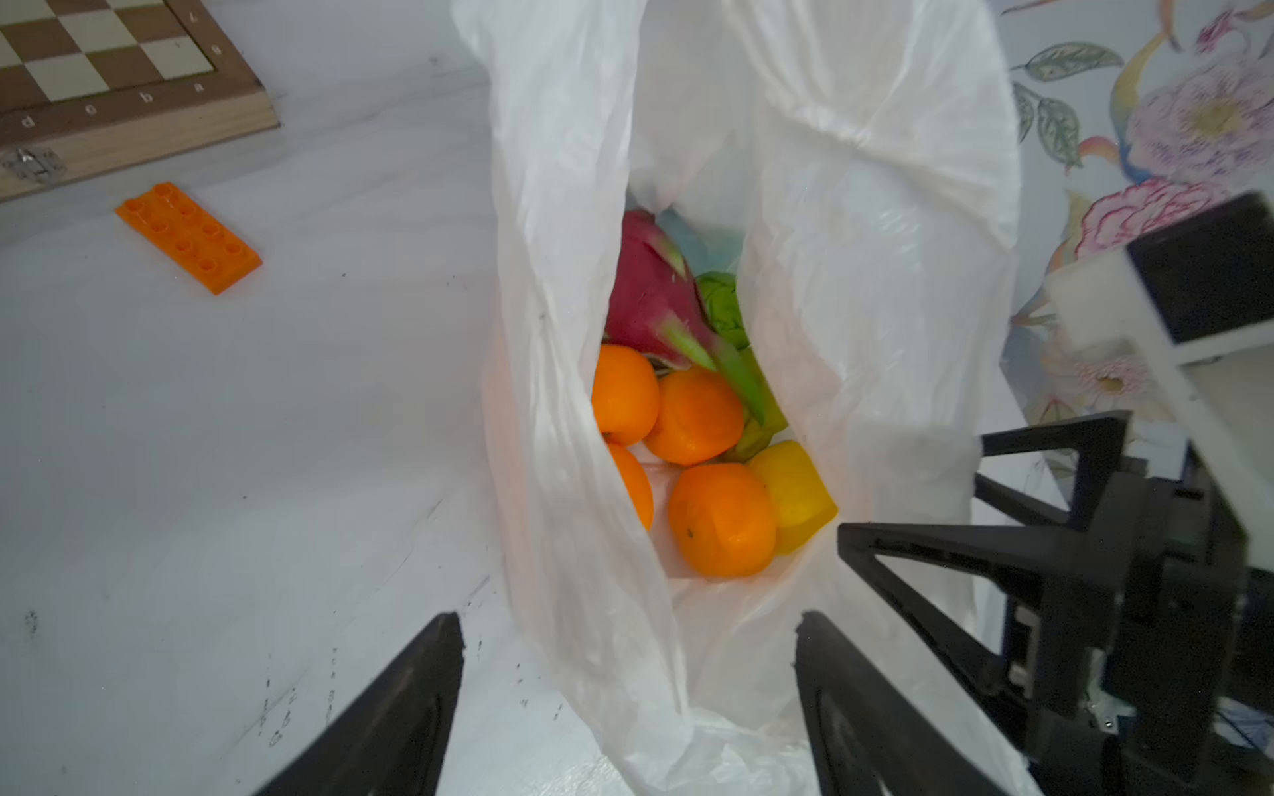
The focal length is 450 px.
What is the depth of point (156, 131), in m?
0.264
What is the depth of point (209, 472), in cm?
23.9
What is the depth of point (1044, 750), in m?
0.131
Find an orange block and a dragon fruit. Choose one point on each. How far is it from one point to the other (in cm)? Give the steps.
Orange block: pixel (161, 213), depth ≈ 26.0 cm
Dragon fruit: pixel (657, 322), depth ≈ 29.1 cm
Difference in the image plane ≈ 29.6 cm
Depth difference = 29.1 − 26.0 = 3.1 cm
Total distance = √(difference in the image plane² + depth difference²) = √(29.6² + 3.1²) = 29.8 cm
